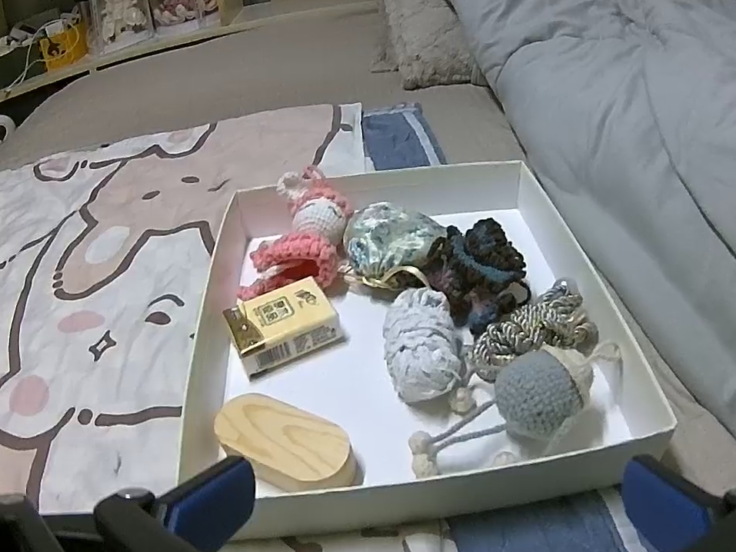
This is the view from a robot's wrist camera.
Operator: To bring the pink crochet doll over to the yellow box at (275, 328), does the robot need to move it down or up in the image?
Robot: down
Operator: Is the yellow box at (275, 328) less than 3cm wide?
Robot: No.
